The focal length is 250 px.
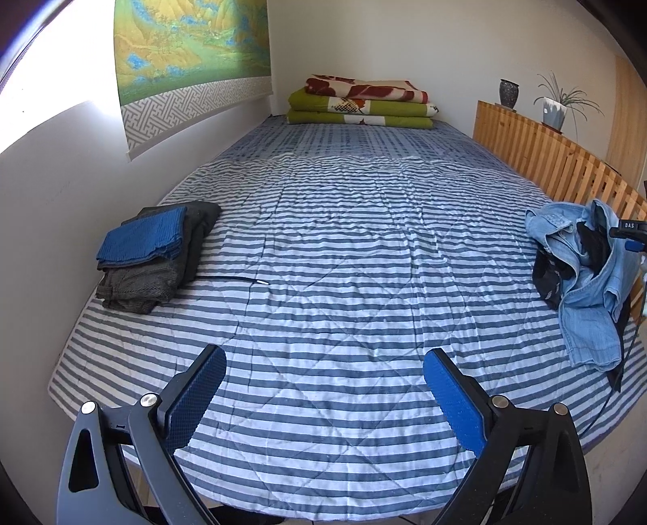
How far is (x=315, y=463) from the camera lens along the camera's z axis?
9.20 inches

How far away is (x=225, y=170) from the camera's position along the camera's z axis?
0.881 m

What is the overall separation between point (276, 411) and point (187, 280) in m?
0.316

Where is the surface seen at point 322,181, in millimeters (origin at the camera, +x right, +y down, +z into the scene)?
(-8, -283, 730)

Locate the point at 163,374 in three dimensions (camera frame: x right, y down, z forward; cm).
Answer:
(-25.8, 16.2, 31.3)

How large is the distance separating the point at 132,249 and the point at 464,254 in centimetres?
72.1

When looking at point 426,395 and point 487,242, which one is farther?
point 487,242

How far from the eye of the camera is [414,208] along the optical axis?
601mm

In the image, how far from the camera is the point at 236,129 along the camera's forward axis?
1.183m

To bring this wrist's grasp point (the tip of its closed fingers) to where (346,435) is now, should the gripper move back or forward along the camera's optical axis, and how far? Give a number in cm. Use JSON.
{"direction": "forward", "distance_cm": 12.8}

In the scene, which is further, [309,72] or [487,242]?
[309,72]

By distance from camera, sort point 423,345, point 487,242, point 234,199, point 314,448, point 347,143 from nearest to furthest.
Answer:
point 314,448, point 423,345, point 487,242, point 234,199, point 347,143

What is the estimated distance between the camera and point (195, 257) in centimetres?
48.4

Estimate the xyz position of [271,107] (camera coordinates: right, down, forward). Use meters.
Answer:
(-0.449, -1.390, 1.718)

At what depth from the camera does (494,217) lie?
1.904 ft

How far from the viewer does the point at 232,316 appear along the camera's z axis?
0.394 m

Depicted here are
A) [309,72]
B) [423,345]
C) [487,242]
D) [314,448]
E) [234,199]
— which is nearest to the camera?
[314,448]

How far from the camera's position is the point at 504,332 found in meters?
0.338

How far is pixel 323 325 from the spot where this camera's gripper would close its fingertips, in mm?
250

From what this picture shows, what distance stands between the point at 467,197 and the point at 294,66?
1.764 m

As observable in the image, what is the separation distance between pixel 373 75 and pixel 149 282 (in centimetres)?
201.8

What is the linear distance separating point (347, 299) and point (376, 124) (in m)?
1.438

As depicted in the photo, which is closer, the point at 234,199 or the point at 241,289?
the point at 241,289

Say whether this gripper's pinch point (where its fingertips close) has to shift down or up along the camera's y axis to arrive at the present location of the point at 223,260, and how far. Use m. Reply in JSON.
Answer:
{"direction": "up", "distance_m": 0.063}

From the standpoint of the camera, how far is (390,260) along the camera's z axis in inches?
18.48

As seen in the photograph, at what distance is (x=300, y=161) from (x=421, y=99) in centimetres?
109.3

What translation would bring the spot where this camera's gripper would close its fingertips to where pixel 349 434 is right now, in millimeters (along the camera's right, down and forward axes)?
(31, 163, 129)
